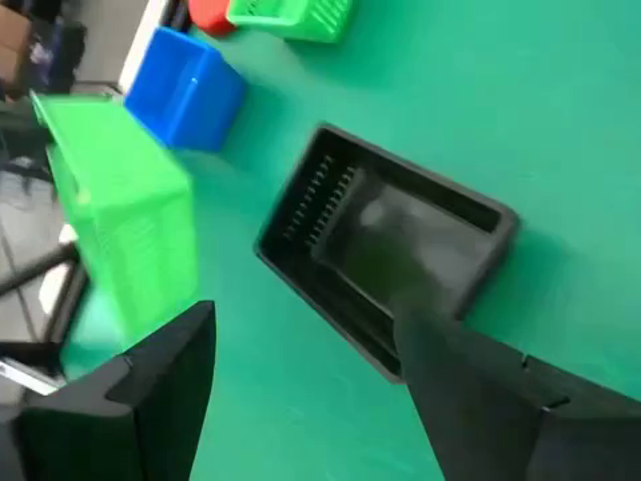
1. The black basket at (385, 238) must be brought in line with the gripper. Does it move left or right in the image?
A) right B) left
B
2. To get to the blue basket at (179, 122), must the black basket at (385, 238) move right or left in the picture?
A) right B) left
B
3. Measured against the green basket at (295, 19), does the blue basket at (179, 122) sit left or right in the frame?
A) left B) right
A
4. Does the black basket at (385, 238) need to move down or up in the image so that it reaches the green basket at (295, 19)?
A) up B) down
A
